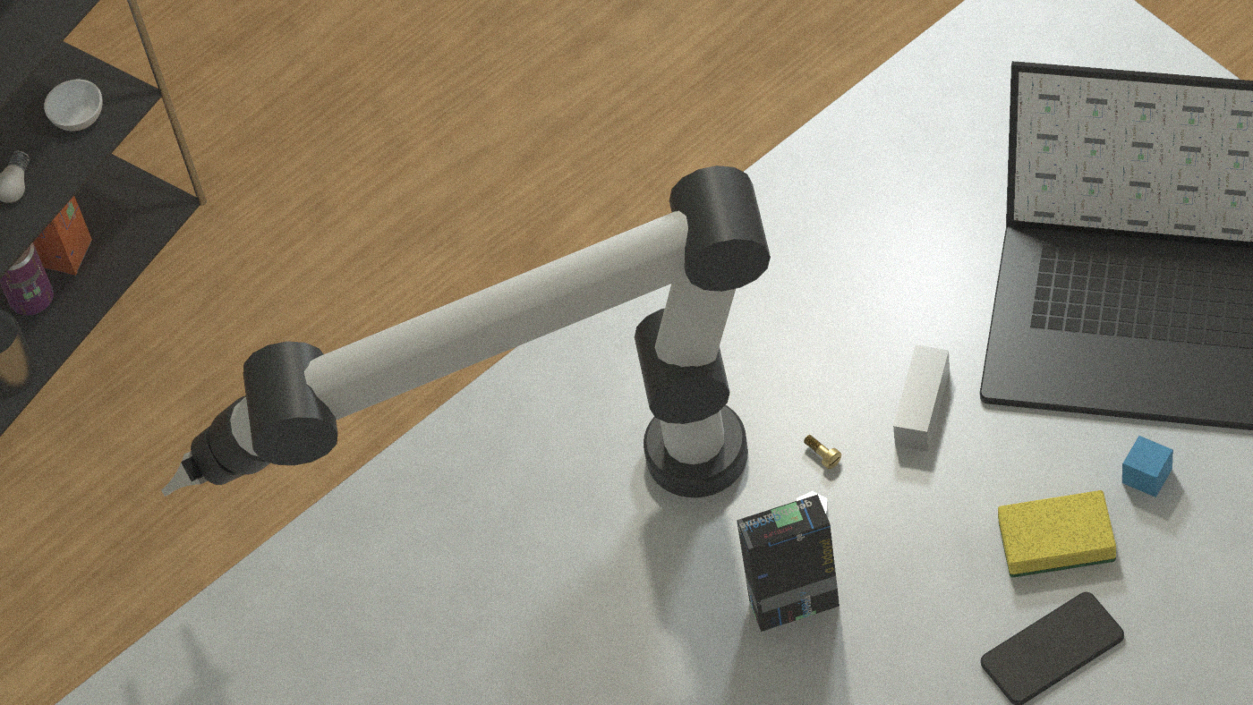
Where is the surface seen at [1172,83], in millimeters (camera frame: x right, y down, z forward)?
(589, -290, 3740)

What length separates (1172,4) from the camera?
5130mm

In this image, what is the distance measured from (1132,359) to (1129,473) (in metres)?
0.156

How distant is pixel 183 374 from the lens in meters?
4.948

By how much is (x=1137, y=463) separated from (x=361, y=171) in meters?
1.761

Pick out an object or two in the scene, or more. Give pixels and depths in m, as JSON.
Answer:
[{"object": "laptop", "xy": [1126, 248], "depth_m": 3.864}, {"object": "phone", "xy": [1052, 648], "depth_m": 3.599}]

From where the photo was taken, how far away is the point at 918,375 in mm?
3767

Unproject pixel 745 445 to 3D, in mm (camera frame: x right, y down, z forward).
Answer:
(128, 100, 3750)

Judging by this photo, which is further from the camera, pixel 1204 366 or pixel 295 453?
pixel 1204 366

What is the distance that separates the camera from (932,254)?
12.802ft

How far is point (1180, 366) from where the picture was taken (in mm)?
3770

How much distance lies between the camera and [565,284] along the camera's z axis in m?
3.426

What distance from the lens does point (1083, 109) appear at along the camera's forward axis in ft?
12.413

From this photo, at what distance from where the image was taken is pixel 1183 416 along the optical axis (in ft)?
12.252

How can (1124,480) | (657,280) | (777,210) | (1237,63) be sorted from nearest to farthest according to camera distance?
(657,280) → (1124,480) → (777,210) → (1237,63)

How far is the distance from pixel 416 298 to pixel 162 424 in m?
0.405

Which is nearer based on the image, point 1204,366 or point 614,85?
point 1204,366

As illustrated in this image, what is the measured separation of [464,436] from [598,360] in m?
0.174
